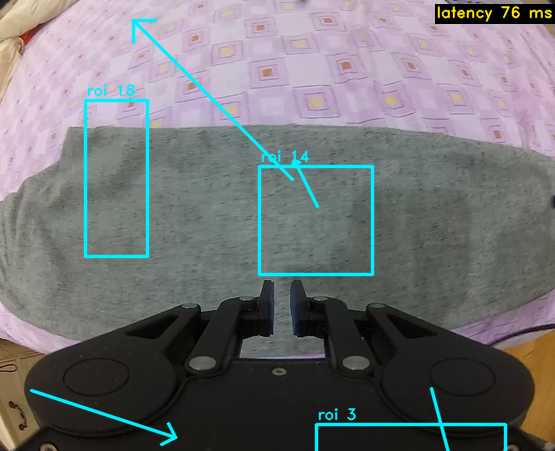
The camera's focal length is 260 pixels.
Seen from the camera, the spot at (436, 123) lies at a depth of 197 mm.
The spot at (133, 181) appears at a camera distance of 205 mm.
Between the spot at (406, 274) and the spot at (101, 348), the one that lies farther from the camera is the spot at (406, 274).
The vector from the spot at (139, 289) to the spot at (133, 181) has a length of 92 mm.
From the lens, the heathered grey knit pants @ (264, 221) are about 186 mm away.
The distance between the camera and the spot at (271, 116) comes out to 212 mm.
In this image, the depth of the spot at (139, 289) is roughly 188 mm.
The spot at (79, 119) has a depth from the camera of 242 mm.
